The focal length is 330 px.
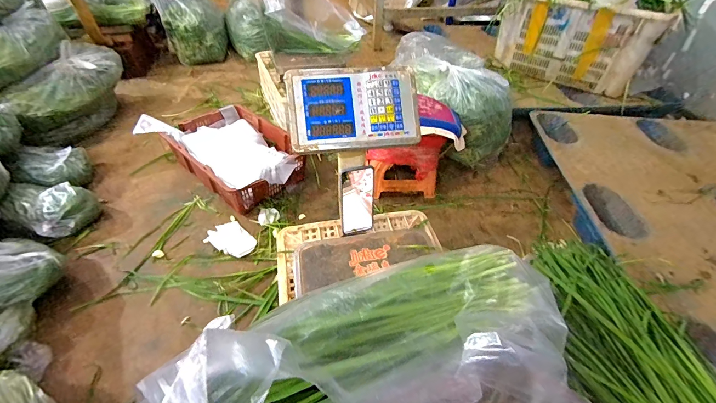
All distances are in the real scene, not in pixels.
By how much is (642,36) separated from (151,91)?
2107 millimetres

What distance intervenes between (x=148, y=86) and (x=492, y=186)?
1.72m

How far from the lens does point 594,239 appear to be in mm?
942

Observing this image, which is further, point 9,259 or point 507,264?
point 9,259

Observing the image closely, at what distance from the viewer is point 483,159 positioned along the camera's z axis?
1.23 meters

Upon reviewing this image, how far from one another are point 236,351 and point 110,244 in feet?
3.12

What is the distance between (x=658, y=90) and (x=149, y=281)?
201.8 centimetres

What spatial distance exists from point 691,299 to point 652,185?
16.45 inches

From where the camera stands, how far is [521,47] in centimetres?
145.7

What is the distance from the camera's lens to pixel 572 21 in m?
1.29

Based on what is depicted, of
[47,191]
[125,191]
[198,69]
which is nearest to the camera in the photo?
[47,191]

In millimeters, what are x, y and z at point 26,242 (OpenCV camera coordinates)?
(-888, 109, 893)

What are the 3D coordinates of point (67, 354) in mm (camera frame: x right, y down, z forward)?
(-661, 348, 759)

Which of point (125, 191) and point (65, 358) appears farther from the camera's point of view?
point (125, 191)

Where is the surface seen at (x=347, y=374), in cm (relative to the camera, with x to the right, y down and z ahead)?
(-1.1, 19.4, 37.5)

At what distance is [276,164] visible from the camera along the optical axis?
1059 mm

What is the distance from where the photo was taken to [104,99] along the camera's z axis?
1.39 m

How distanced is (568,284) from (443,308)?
0.31m

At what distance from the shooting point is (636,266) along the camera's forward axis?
78.8 centimetres

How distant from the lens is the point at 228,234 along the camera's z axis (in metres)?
1.02

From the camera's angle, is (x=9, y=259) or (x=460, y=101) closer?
(x=9, y=259)

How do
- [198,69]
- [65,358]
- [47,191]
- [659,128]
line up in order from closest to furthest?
[65,358], [47,191], [659,128], [198,69]

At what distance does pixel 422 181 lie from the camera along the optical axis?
1110 mm
